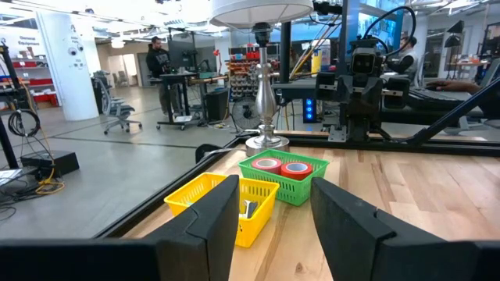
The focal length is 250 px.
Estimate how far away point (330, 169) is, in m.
0.603
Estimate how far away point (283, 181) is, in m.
0.468
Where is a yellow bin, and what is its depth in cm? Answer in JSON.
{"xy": [258, 190], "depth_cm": 44.9}
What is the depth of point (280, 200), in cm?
47.6
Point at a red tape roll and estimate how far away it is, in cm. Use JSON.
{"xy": [295, 170], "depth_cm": 49.6}
